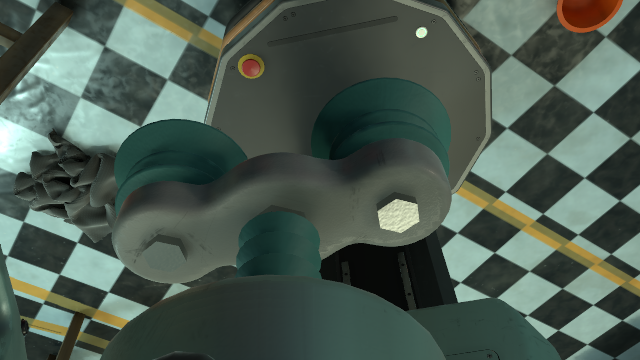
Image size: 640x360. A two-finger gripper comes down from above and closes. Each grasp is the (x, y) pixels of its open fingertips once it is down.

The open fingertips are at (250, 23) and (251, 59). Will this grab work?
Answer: No

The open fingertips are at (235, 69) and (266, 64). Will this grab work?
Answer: Yes

